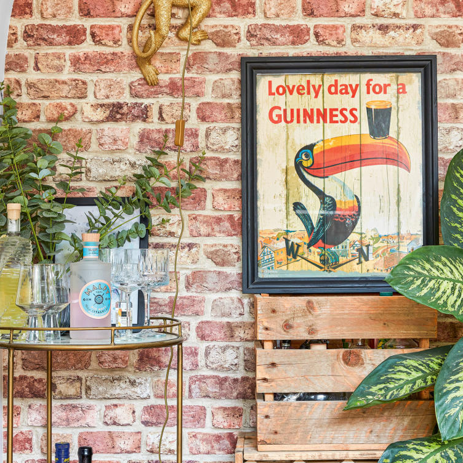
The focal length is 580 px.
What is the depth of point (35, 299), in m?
1.291
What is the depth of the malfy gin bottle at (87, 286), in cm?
130.5
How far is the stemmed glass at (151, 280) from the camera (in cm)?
136.8
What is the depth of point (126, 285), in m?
1.346
